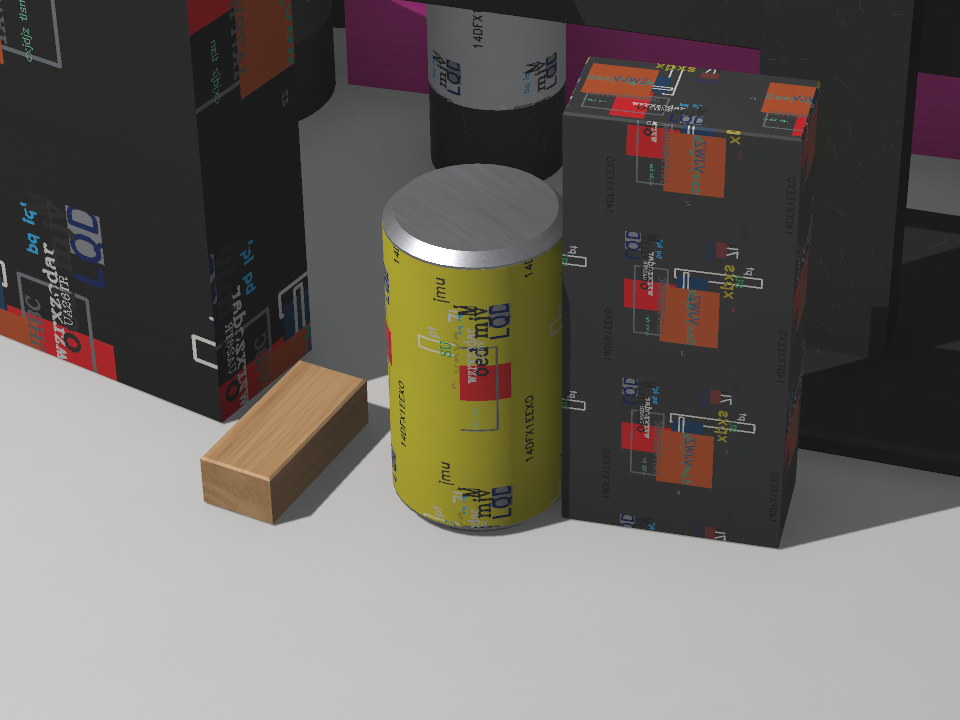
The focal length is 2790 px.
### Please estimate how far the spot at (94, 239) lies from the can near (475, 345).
18.0 centimetres.

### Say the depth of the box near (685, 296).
95.9 centimetres.

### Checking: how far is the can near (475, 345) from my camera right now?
97.0 centimetres.

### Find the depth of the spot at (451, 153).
121.6 centimetres.

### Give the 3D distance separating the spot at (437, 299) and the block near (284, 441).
10.5 centimetres.

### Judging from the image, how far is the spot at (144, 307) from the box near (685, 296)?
22.8 centimetres.

